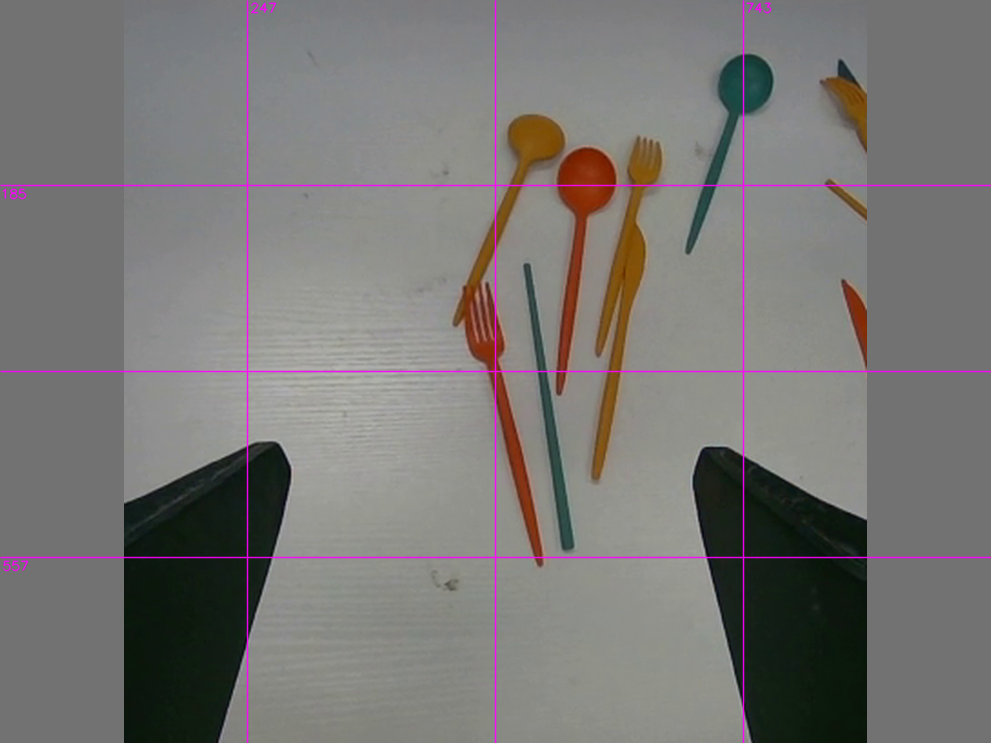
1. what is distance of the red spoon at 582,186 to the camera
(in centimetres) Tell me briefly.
The depth of the red spoon at 582,186 is 48.3 centimetres.
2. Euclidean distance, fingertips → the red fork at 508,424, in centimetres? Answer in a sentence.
The red fork at 508,424 is located 28.4 centimetres from the end effector's fingertips.
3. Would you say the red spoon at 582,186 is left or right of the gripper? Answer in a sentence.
In the photo, the red spoon at 582,186 is found to the right of the gripper.
